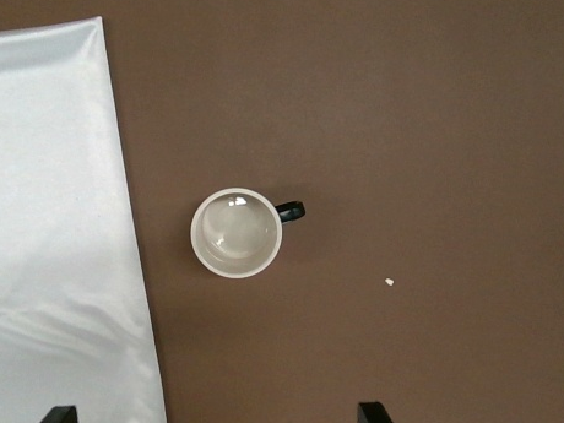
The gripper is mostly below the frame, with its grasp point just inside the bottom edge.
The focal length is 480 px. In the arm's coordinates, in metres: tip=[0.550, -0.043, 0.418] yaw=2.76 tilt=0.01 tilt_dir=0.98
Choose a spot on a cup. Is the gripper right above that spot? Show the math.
Cup: pixel (236, 227)
Going straight down, the gripper lands at: (238, 245)
Offset right in the picture ≈ -0.003 m
Offset up in the picture ≈ 0.023 m
Picture right, in the arm's axes = (cos(yaw), sin(yaw)) = (cos(2.76), sin(2.76)) = (-0.928, 0.372)
Picture up, in the arm's axes = (-sin(yaw), cos(yaw)) = (-0.372, -0.928)
Move = offset right * picture right + offset up * picture up = -0.003 * (-0.928, 0.372) + 0.023 * (-0.372, -0.928) = (-0.006, -0.022) m
New position = tip + move = (0.550, -0.043) + (-0.006, -0.022) = (0.544, -0.065) m
Length of the move = sqrt((-0.006)^2 + (-0.022)^2) = 0.023 m
Lined up (within 0.02 m)? 0.023 >= 0.02, so no
